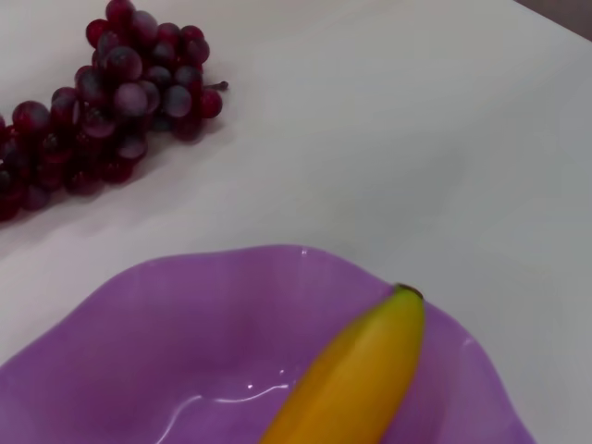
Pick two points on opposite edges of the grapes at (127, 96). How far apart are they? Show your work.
Physical span ≈ 16.4 cm
Edge pixels: (9, 220), (194, 27)
Apparent span = √((194 - 9)² + (220 - 27)²) = 267 px
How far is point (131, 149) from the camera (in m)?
0.32
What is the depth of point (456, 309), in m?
0.29
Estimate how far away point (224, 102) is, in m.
0.38
